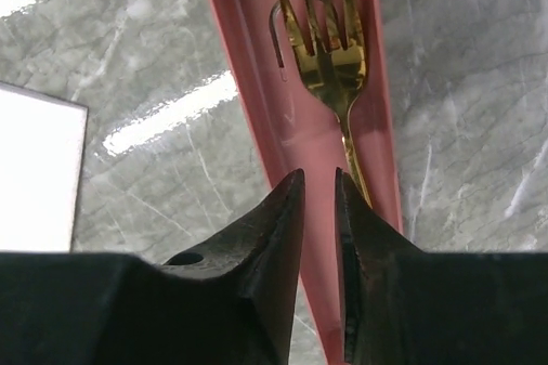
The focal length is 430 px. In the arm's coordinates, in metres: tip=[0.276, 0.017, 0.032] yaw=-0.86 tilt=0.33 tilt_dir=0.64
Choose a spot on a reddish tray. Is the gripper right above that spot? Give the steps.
Reddish tray: at (297, 133)
Going straight down, the gripper lands at: (318, 146)
Error right in the image: about -0.008 m
Error up in the image: about 0.006 m
Image right, in the arm's axes = (cos(yaw), sin(yaw)) = (cos(-0.86), sin(-0.86)) = (0.652, -0.758)
Image up, in the arm's axes = (-sin(yaw), cos(yaw)) = (0.758, 0.652)
Move = error right * image right + error up * image up = -0.008 * (0.652, -0.758) + 0.006 * (0.758, 0.652) = (-0.001, 0.010) m
Target = tip + move = (0.276, 0.017) + (-0.001, 0.010) = (0.275, 0.027) m
Distance to move = sqrt((-0.001)^2 + 0.010^2) = 0.010 m
Lined up (within 0.02 m)? 0.010 < 0.02, so yes
